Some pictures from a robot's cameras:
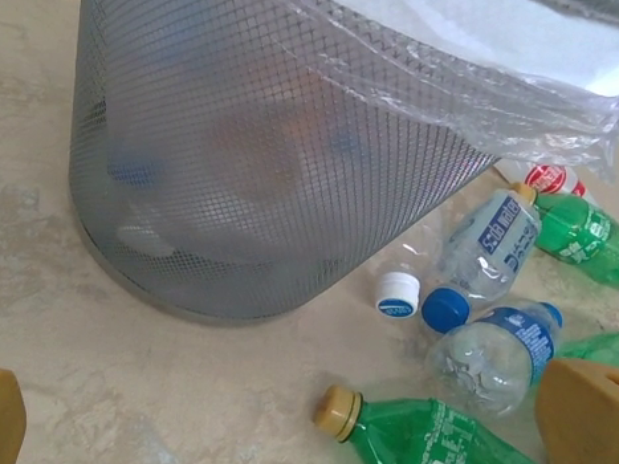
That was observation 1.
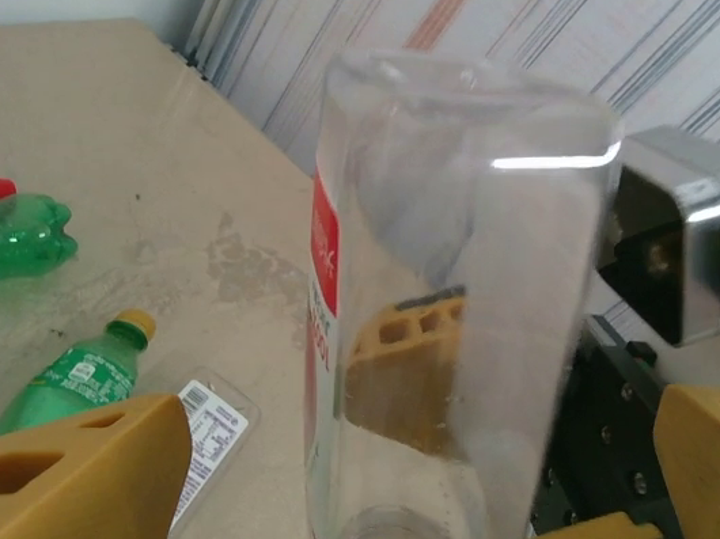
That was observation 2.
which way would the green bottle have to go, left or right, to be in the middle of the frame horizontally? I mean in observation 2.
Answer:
right
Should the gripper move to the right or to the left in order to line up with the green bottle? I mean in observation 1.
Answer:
right
